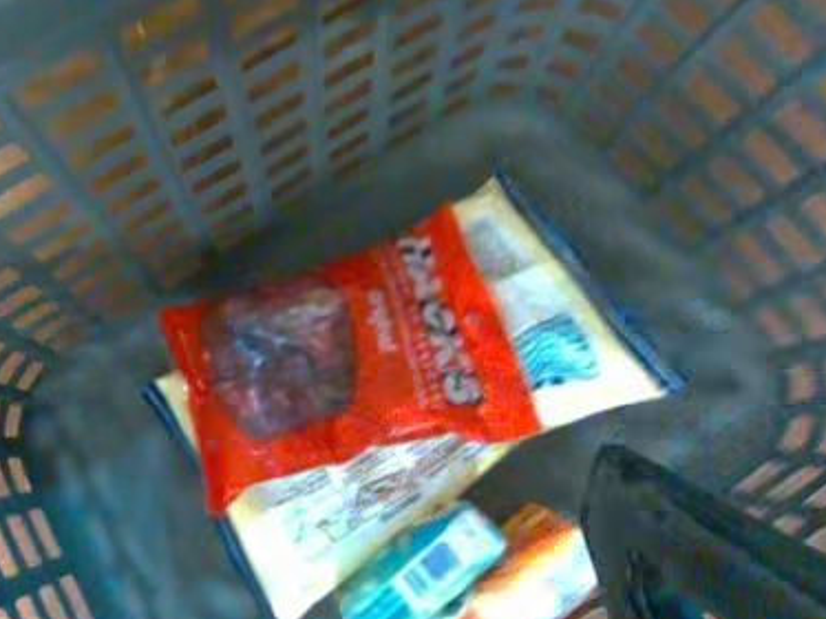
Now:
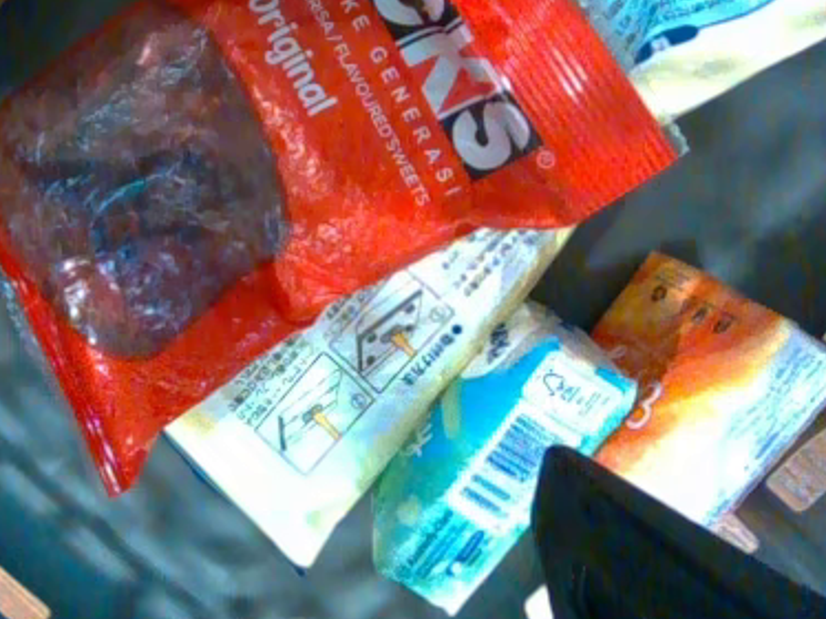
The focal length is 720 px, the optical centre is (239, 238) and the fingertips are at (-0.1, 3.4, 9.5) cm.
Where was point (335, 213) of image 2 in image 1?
[378, 402]
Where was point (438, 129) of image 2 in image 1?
[439, 376]
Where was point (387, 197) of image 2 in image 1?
[406, 400]
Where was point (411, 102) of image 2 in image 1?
[429, 360]
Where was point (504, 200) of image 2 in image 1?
[461, 420]
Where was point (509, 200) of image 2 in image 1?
[463, 420]
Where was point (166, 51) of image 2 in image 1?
[320, 300]
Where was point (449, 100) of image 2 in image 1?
[445, 365]
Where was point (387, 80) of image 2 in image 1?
[420, 348]
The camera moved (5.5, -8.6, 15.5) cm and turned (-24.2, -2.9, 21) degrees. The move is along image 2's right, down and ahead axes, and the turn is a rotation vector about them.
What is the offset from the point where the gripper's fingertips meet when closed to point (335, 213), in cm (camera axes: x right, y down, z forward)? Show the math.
Match in image 1: (378, 402)
Lens distortion: small
Without the rotation = (378, 402) rotated by (24.2, 2.9, -21) degrees = (412, 31)
Shift in y = 31 - 213 = -182 px
Pixels from centre = 31 - 238 = -207 px
Depth = (focal length · move down - pixels from centre · move ahead) / shift = (720 · (-8.6) - (-207) · 15.5) / (-182) = (-6192 - (-3208.5)) / (-182) = -2983.5 / (-182) = 16.4 cm
Right of the camera = (x - centre x) · depth / focal length = (335 - 239) · 16.4 / 720 = 2.2 cm
Down from the camera = (y - centre y) · depth / focal length = (213 - 238) · 16.4 / 720 = -0.6 cm
From the fingertips = (right, down, depth) - fingertips = (2.2, -0.6, 16.4) - (-0.1, 3.4, 9.5) = (2.3, -4.0, 6.9) cm
Between the fingers? no
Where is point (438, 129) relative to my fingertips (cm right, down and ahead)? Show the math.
Match in image 1: (439, 376)
Lens distortion: small
Without the rotation = (439, 376) rotated by (24.2, 2.9, -21) degrees = (466, -20)
Shift in y = -20 - 129 = -149 px
Pixels from centre = -20 - 238 = -258 px
Depth = (focal length · move down - pixels from centre · move ahead) / shift = (720 · (-8.6) - (-258) · 15.5) / (-149) = (-6192 - (-3999)) / (-149) = -2193 / (-149) = 14.7 cm
Right of the camera = (x - centre x) · depth / focal length = (438 - 239) · 14.7 / 720 = 4.1 cm
Down from the camera = (y - centre y) · depth / focal length = (129 - 238) · 14.7 / 720 = -2.2 cm
From the fingertips = (right, down, depth) - fingertips = (4.1, -2.2, 14.7) - (-0.1, 3.4, 9.5) = (4.2, -5.6, 5.2) cm
Between the fingers? no
